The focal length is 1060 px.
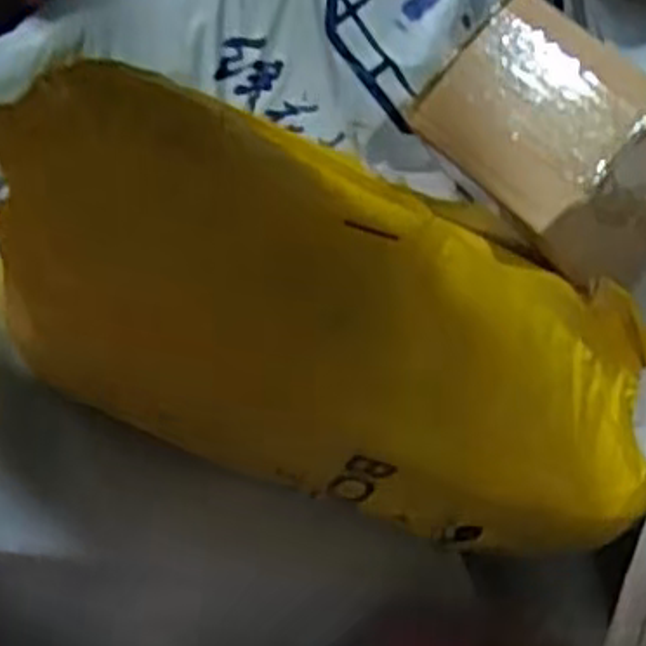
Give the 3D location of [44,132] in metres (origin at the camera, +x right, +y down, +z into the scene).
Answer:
(-0.126, -0.085, 0.500)

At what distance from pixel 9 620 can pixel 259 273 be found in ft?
0.709

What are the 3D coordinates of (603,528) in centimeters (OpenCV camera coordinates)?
(16.3, 12.0, 60.0)

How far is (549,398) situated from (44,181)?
0.281 meters

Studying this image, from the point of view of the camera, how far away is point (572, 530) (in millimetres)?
603

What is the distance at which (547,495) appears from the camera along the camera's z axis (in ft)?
1.890

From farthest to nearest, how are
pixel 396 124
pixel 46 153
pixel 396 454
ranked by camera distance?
1. pixel 396 124
2. pixel 396 454
3. pixel 46 153

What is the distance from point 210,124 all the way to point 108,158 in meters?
0.054

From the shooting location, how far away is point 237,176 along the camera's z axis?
1.730 ft

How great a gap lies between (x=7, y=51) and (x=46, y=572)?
32.5 centimetres

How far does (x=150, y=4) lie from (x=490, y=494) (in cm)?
35.0

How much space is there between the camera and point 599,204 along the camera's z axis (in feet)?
2.035

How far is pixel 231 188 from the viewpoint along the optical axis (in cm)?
52.5

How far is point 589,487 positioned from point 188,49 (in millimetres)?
356

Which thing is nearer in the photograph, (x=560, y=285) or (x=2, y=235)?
(x=2, y=235)

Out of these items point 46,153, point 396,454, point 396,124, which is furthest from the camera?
point 396,124

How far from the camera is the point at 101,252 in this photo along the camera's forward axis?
1.669ft

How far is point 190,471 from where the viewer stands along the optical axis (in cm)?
60.0

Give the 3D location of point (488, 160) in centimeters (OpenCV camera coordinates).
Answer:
(8.6, -8.3, 55.6)

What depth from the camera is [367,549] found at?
610mm

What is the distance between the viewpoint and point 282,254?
1.725ft

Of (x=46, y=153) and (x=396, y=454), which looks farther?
(x=396, y=454)
